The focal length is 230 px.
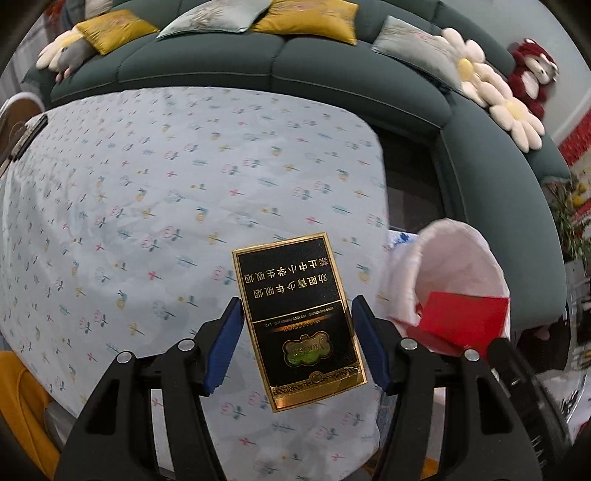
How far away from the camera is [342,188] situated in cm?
29.0

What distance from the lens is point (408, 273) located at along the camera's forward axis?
21.9cm

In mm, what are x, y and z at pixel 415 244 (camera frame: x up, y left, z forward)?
(-5, -138, 238)

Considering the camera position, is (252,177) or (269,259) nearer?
(269,259)

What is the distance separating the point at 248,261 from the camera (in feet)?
0.39

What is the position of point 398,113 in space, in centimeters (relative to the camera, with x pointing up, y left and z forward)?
(47.2, -37.9, 68.8)

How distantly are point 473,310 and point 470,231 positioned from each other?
0.20 m

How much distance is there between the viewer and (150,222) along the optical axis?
9.05 inches

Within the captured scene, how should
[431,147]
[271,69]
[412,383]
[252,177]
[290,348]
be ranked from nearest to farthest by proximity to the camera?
[412,383], [290,348], [252,177], [271,69], [431,147]

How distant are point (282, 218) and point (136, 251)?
0.18 meters

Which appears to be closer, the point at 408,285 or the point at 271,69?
the point at 408,285

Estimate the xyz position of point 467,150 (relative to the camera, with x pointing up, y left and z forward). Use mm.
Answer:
(304, -575, 561)

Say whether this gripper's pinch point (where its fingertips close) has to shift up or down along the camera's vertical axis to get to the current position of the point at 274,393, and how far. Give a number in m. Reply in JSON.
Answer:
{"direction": "down", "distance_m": 0.044}

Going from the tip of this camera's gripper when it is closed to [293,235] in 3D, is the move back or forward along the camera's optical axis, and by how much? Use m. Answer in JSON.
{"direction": "forward", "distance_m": 0.121}

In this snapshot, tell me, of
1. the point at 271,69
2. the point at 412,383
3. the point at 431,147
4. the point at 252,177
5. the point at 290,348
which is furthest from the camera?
the point at 431,147

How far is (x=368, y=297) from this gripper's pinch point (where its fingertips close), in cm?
13.4

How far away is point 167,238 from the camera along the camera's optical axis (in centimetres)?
22.6

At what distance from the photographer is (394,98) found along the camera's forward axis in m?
0.64

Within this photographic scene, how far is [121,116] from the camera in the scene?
0.979 feet

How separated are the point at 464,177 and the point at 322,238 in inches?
27.27

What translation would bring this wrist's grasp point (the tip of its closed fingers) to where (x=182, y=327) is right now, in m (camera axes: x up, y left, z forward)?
(-0.051, 0.112, 0.062)

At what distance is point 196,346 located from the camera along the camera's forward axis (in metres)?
0.07

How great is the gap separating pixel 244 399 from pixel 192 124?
0.38 meters

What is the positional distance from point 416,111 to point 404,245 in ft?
2.27

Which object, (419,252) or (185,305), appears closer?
(185,305)

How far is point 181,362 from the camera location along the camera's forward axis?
6.4cm

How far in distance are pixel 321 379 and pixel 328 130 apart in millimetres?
345
